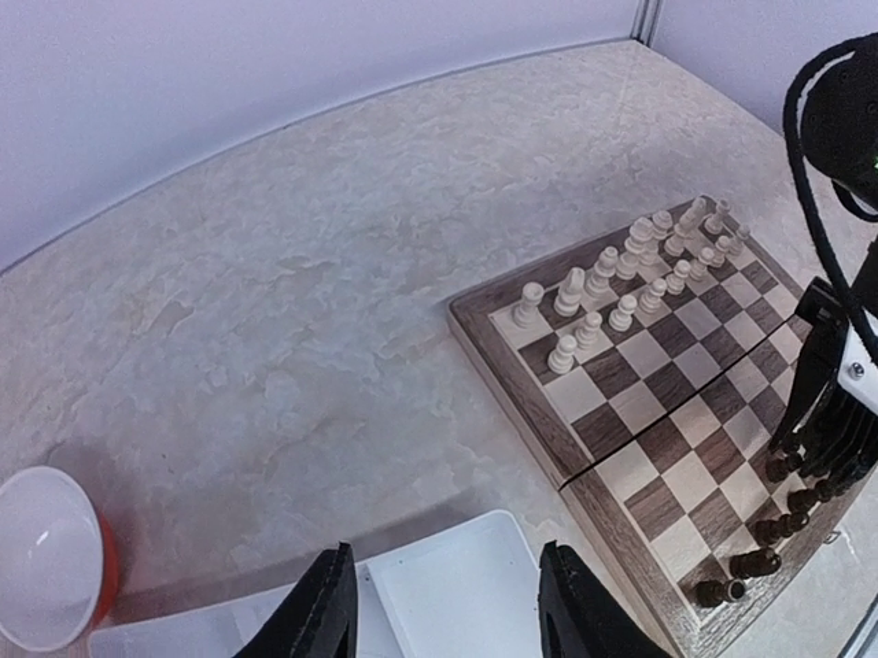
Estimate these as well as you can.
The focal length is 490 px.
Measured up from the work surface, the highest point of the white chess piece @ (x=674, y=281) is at 50 millimetres.
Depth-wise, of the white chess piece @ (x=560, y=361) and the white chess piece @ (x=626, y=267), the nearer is the white chess piece @ (x=560, y=361).
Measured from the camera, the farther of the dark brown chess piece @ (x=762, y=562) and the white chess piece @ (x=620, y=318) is the white chess piece.
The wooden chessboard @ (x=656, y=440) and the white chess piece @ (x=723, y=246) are 180 millimetres apart.
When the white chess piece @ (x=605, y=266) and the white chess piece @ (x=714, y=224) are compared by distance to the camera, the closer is the white chess piece @ (x=605, y=266).
